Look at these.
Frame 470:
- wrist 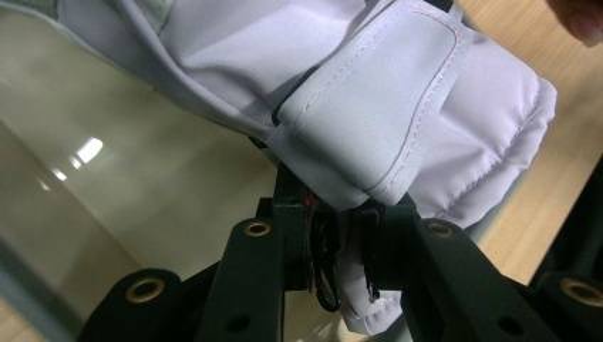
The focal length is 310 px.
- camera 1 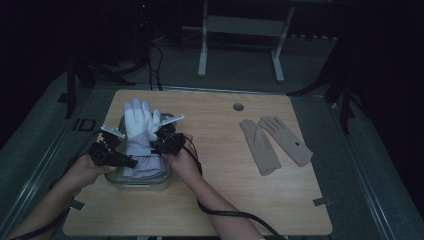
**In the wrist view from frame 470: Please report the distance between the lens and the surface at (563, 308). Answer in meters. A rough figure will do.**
0.05 metres, roughly.

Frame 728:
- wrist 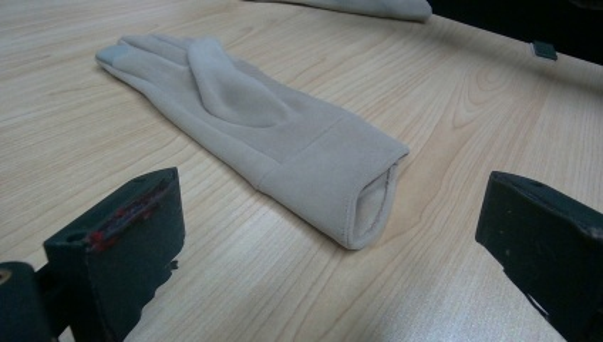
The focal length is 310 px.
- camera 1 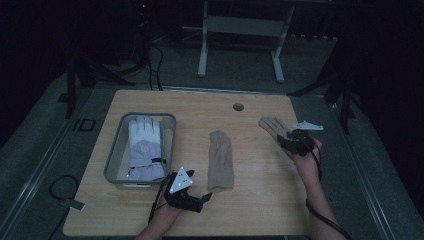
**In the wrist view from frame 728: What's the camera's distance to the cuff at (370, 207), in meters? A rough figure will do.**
About 0.16 metres from the camera.

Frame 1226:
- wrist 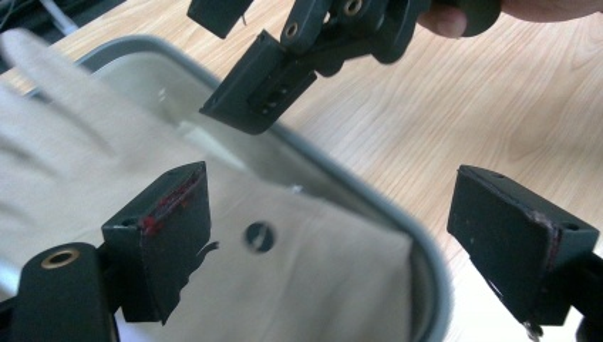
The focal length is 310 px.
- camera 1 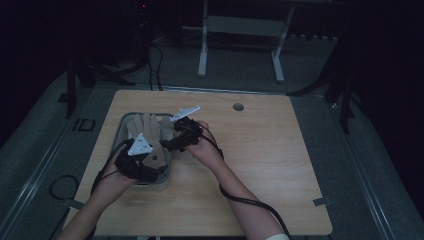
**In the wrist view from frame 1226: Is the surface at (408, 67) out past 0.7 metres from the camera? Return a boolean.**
False

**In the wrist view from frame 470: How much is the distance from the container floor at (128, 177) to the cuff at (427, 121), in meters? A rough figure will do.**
That's roughly 0.15 metres.

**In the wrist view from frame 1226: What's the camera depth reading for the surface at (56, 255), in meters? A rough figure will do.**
Looks like 0.06 metres.

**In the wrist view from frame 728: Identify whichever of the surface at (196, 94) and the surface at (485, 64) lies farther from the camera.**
That would be the surface at (485, 64).

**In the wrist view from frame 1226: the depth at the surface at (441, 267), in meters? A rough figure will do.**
It's 0.14 metres away.

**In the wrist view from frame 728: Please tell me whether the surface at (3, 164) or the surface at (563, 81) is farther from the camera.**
The surface at (563, 81) is more distant.

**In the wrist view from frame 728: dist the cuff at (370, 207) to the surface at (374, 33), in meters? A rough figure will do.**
It's about 0.25 metres.

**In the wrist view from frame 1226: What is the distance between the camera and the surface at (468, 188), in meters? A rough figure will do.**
About 0.09 metres.

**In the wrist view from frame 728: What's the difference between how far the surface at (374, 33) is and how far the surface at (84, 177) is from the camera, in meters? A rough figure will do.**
The gap is 0.18 metres.

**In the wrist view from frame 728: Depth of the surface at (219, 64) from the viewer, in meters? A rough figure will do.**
Maybe 0.22 metres.

